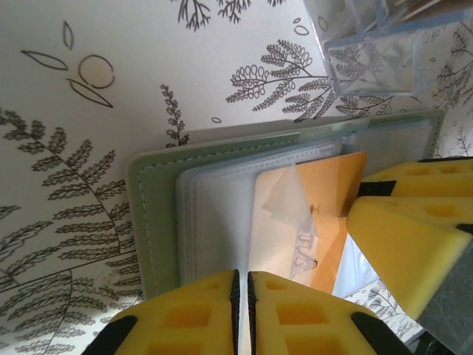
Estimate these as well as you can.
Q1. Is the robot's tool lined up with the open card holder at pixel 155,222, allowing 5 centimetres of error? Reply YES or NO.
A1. YES

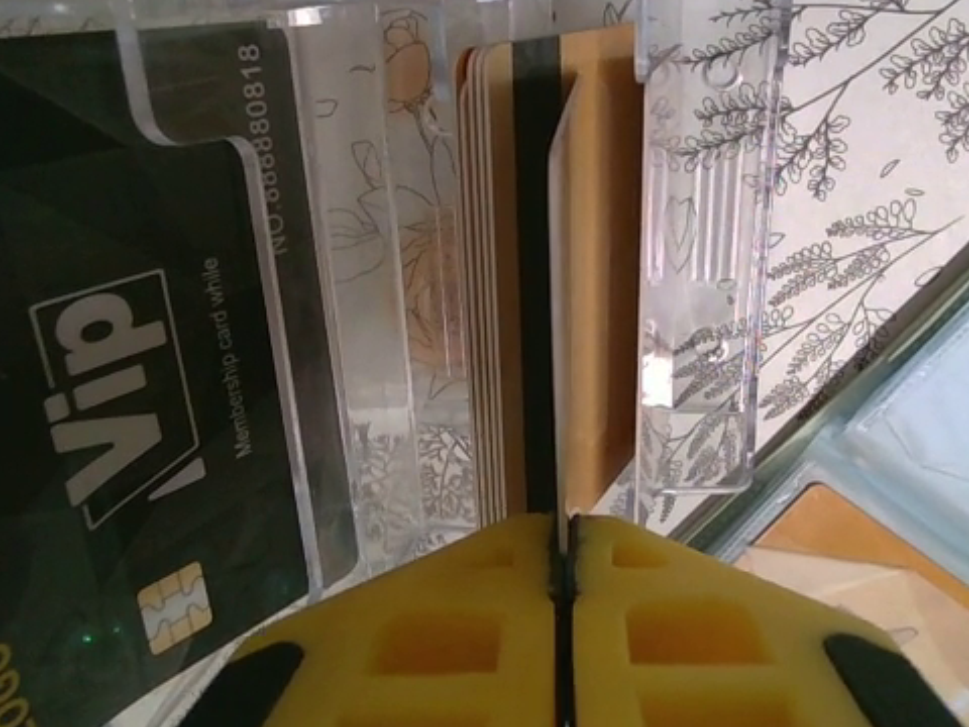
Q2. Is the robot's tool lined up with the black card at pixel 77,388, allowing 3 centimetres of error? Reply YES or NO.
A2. NO

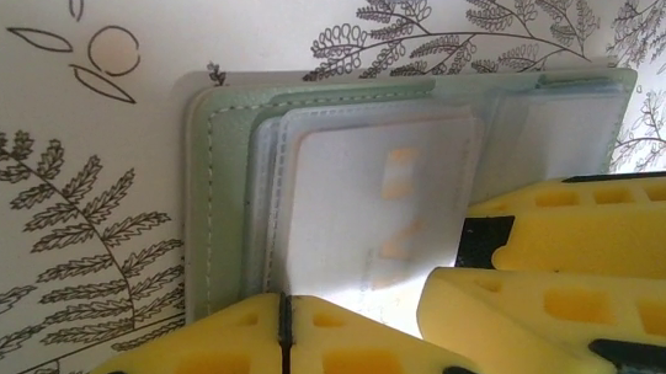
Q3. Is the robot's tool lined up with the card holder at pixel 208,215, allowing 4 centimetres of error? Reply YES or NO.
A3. YES

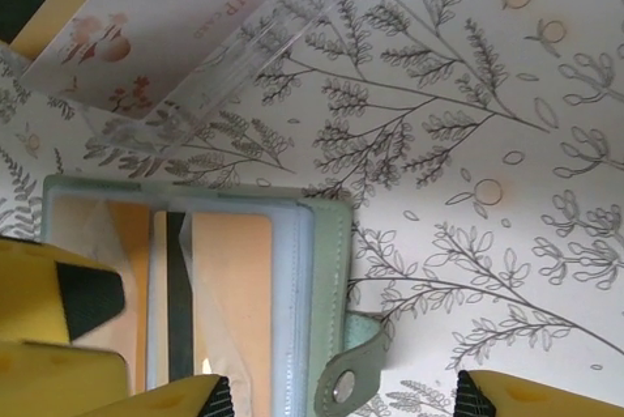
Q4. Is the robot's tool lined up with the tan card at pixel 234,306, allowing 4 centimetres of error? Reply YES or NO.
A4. NO

